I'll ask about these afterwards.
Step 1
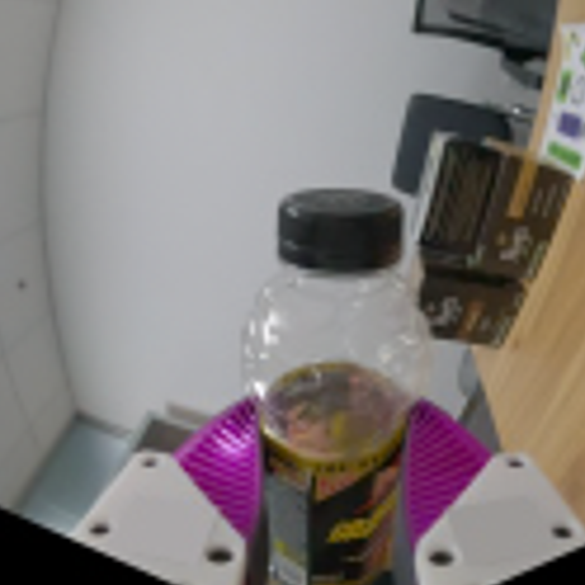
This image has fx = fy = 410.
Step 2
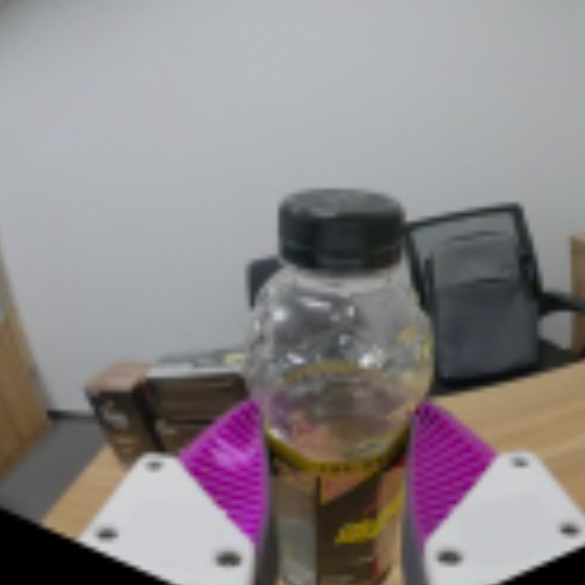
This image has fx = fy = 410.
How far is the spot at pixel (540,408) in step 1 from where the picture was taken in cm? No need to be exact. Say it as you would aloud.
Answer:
Forty centimetres
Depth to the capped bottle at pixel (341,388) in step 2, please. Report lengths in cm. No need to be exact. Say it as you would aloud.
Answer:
Ten centimetres
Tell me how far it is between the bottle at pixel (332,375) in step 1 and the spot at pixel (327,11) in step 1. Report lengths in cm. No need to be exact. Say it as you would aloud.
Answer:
One hundred seventy centimetres
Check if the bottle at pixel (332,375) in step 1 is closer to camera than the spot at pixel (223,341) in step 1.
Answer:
Yes
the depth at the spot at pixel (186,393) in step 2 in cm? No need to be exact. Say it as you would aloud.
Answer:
Forty-eight centimetres
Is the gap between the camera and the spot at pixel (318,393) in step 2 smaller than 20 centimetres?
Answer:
Yes
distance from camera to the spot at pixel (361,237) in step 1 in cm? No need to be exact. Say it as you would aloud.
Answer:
Ten centimetres
